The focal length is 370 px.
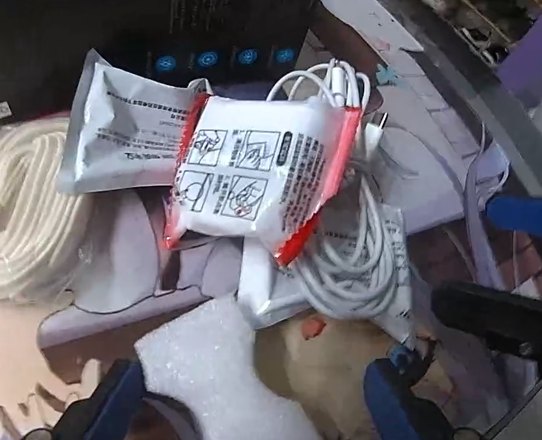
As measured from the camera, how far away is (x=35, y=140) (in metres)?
0.132

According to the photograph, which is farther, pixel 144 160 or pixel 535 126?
pixel 535 126

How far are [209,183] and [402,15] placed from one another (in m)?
0.312

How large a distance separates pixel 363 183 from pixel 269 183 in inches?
1.82

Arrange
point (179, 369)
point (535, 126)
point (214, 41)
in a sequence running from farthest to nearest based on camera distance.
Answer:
point (535, 126)
point (214, 41)
point (179, 369)

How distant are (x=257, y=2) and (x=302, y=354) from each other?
156 millimetres

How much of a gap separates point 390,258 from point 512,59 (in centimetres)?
136.8

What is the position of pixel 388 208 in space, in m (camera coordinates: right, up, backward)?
(0.057, 0.007, -0.174)

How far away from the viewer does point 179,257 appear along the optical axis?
5.55 inches

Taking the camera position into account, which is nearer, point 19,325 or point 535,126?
point 19,325

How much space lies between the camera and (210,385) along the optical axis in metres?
0.104

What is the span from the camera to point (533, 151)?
0.262 m

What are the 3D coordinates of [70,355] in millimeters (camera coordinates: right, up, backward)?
(-72, -47, -112)

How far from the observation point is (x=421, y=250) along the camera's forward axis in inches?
6.80

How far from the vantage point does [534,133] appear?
281mm

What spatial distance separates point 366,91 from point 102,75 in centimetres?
11.6

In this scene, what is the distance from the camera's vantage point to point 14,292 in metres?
0.105

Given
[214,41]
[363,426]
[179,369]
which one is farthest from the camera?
[214,41]

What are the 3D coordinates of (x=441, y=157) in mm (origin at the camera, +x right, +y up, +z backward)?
(107, 42, -213)

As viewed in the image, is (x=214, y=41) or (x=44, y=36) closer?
(x=44, y=36)

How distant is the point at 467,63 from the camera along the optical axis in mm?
301

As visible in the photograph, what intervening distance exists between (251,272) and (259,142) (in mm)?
45

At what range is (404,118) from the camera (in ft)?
0.725
